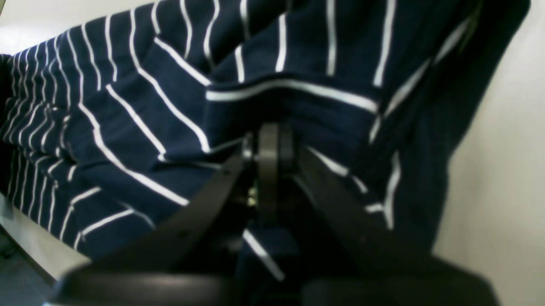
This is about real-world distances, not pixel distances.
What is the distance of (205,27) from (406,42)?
12.4 centimetres

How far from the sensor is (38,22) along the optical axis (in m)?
0.268

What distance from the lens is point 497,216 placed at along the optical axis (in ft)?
0.316

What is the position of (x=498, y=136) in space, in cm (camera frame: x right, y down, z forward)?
(9.5, -0.7, 9.7)

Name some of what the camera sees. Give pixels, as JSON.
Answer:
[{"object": "T-shirt", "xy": [140, 119]}]

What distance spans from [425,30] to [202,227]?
0.393 feet

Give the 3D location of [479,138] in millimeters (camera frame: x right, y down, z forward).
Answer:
(89, -6, 100)

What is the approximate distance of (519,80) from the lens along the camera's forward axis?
0.312 ft

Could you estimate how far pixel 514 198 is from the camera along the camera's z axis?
0.094 m

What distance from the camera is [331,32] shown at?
11.4 centimetres

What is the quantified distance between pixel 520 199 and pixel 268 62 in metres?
0.127

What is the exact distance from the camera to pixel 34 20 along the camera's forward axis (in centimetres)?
27.3

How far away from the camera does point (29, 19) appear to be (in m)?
0.279

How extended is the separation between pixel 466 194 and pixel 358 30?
0.089m

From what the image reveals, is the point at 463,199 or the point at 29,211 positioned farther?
the point at 29,211

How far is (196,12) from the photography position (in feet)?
0.537
